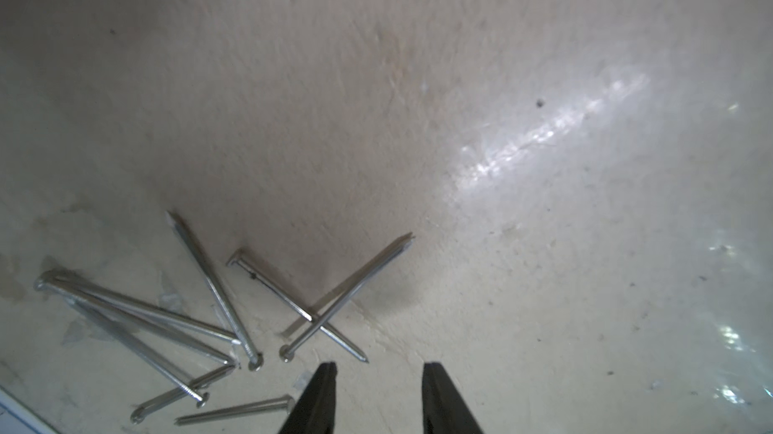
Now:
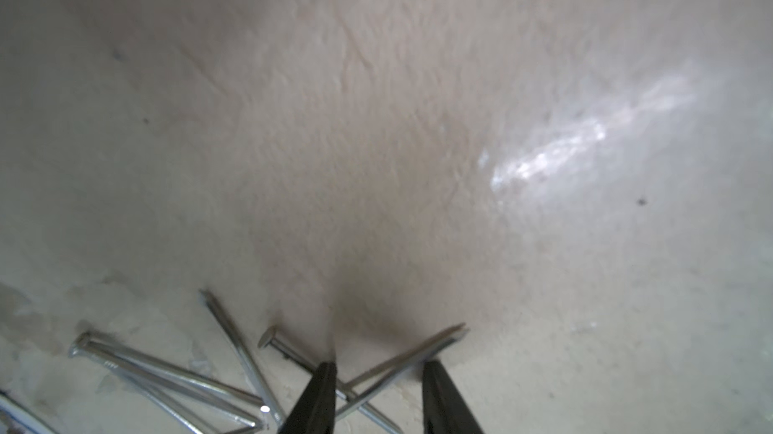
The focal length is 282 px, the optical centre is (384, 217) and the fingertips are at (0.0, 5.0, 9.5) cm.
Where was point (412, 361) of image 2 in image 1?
[368, 275]
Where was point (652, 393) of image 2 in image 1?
[570, 292]
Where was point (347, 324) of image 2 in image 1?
[309, 241]
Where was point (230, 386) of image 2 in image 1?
[201, 321]
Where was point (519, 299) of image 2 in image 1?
[455, 204]
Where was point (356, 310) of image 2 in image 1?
[316, 225]
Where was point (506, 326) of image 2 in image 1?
[447, 233]
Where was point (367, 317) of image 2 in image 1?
[326, 232]
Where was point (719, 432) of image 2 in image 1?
[625, 327]
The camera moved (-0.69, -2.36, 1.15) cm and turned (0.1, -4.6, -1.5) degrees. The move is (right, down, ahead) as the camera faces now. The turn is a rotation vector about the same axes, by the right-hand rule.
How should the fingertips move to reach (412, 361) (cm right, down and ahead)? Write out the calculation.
In image 1: (368, 275)
Lens distortion: small
With the camera's turn undone = (368, 275) rotated by (-0.1, 4.6, 1.5) degrees = (389, 275)
Parallax in y = 275 - 361 = -86 px
Pixels from centre = 275 - 217 = 58 px
Depth = (focal length * move down - pixels from centre * move ahead) / parallax = (282 * (-2.36) - 58 * 1.15) / (-86) = (-665.52 - 66.7) / (-86) = -732.22 / (-86) = 8.5 cm
Right of the camera: about 0.8 cm
Down from the camera: about 4.1 cm
Offset = (right, down, depth) - fingertips = (0.8, 4.1, 8.5) - (0.0, 5.0, 9.5) = (0.8, -0.9, -1.0) cm
If I closed now, would that point be between the fingertips? maybe
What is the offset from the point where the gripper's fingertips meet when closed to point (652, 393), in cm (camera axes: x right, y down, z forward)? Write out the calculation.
In image 1: (570, 292)
Lens distortion: small
With the camera's turn undone = (570, 292) rotated by (-0.1, 4.6, 1.5) degrees = (602, 302)
Parallax in y = 302 - 393 = -91 px
Pixels from centre = 302 - 217 = 85 px
Depth = (focal length * move down - pixels from centre * move ahead) / parallax = (282 * (-2.36) - 85 * 1.15) / (-91) = (-665.52 - 97.75) / (-91) = -763.27 / (-91) = 8.4 cm
Right of the camera: about 8.0 cm
Down from the camera: about 4.9 cm
Offset = (right, down, depth) - fingertips = (8.0, 4.9, 8.4) - (0.0, 5.0, 9.5) = (8.0, -0.1, -1.1) cm
If I closed now, would that point be between the fingertips? no
